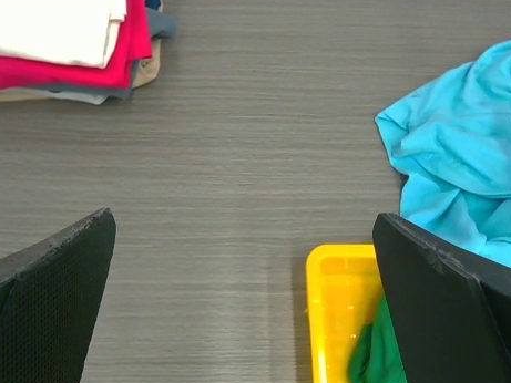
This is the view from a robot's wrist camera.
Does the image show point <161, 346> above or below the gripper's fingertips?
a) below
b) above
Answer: a
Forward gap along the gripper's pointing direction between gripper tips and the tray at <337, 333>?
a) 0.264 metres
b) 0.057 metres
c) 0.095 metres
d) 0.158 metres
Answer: b
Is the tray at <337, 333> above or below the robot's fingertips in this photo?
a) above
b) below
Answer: b
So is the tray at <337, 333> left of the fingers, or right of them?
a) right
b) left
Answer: a
